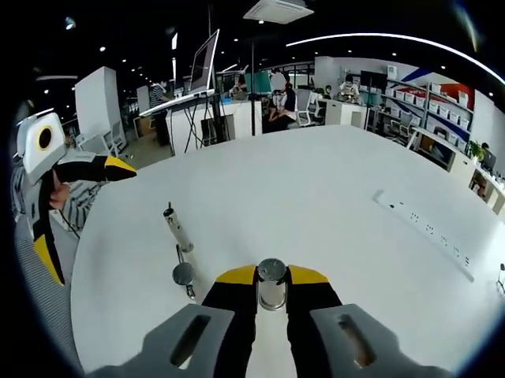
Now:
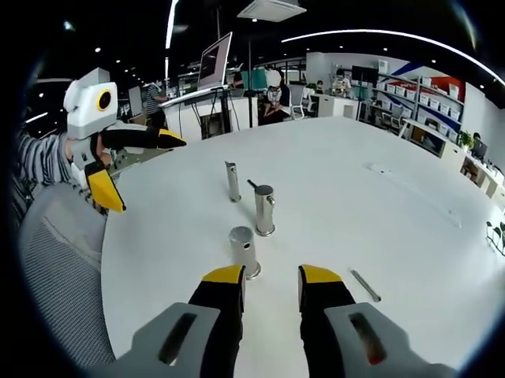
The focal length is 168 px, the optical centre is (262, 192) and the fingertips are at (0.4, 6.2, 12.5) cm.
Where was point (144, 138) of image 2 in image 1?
[92, 171]
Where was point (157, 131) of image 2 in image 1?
[103, 161]
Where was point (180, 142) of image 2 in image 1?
[130, 173]
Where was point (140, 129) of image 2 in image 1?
[87, 160]
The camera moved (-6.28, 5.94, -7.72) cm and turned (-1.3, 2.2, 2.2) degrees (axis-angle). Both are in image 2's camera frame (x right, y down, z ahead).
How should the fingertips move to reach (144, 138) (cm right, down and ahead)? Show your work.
In image 1: (92, 171)
Lens distortion: too large to triangulate
Estimated depth ~ 18.8 cm
Right of the camera ~ -17.0 cm
Down from the camera ~ -7.8 cm
From the fingertips = (right, down, depth) - fingertips = (-17.0, -7.8, 18.8) - (0.4, 6.2, 12.5) = (-17.4, -14.0, 6.3) cm
Between the fingers? no
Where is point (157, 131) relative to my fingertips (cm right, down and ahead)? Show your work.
In image 1: (103, 161)
Lens distortion: too large to triangulate
Estimated depth ~ 19.8 cm
Right of the camera ~ -15.5 cm
Down from the camera ~ -9.1 cm
From the fingertips = (right, down, depth) - fingertips = (-15.5, -9.1, 19.8) - (0.4, 6.2, 12.5) = (-15.9, -15.3, 7.3) cm
Between the fingers? no
